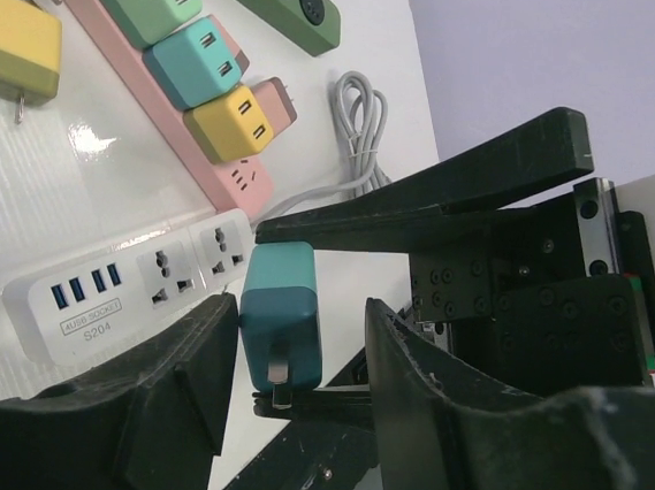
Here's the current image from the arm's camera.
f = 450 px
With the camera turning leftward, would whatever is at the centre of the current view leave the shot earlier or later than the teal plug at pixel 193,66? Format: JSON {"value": "earlier"}
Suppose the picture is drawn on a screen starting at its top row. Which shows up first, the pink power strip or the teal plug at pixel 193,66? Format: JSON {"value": "the teal plug"}
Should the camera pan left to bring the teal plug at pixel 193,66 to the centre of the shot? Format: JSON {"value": "yes"}
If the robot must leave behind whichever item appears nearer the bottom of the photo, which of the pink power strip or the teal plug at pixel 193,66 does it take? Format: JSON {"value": "the teal plug"}
